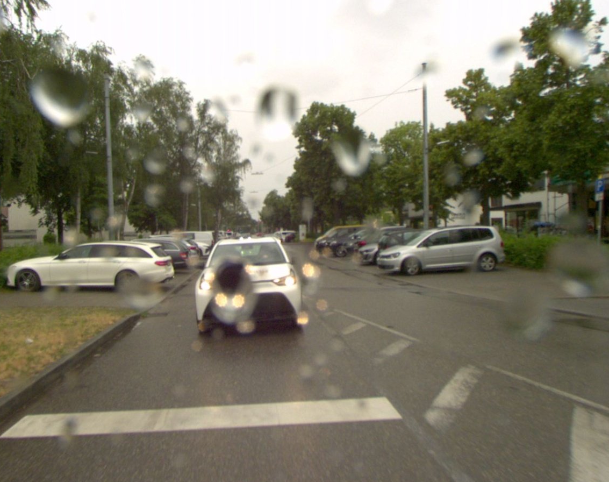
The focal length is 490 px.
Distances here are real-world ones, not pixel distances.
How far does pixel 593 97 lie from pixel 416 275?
10.2m

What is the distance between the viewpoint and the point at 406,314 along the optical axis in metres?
10.1

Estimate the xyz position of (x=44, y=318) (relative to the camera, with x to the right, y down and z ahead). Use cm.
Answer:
(-543, 161, 955)

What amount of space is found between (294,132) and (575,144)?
26318 mm

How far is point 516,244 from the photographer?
19.7m

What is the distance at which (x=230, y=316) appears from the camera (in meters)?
7.06

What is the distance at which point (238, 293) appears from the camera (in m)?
7.30

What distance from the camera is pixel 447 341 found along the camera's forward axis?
754 centimetres

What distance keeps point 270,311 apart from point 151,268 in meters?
7.53

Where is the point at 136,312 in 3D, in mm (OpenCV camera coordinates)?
(-3940, 1655, 10971)

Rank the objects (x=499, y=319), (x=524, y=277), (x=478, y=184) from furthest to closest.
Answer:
(x=478, y=184), (x=524, y=277), (x=499, y=319)

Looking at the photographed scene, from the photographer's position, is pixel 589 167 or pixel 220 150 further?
pixel 220 150

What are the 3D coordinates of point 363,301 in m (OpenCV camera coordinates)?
(1.33, 1.46, 12.06)

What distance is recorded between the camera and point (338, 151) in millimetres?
42013

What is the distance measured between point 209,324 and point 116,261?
761 cm

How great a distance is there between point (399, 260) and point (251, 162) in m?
45.3

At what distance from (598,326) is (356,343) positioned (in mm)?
4758

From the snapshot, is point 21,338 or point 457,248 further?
point 457,248

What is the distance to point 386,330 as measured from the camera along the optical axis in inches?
327

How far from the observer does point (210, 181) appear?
162 feet

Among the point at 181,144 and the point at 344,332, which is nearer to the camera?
the point at 344,332

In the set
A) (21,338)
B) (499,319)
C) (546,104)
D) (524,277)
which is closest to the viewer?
(21,338)

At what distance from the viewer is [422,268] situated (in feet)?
57.8
